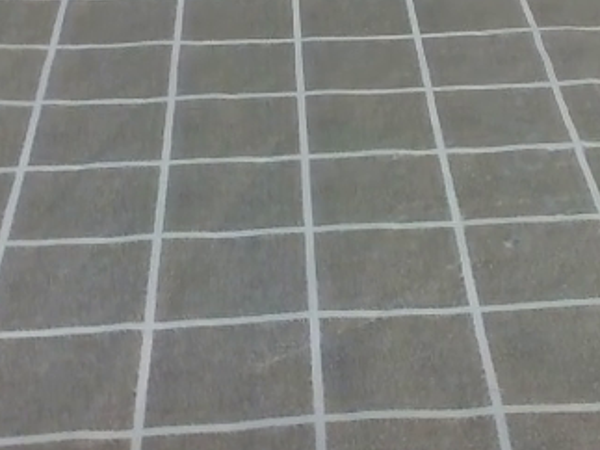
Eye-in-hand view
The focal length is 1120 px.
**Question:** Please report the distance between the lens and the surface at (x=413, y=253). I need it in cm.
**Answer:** Somewhere near 36.0 centimetres.

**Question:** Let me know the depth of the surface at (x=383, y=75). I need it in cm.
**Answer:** Its depth is about 44.1 centimetres.

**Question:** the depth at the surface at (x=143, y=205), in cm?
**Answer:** Maybe 38.3 centimetres.

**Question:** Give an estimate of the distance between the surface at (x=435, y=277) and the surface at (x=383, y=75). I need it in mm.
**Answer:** I get 118 millimetres.

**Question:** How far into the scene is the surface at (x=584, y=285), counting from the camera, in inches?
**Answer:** Roughly 13.6 inches from the viewpoint.

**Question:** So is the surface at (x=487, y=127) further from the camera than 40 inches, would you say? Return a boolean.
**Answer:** False

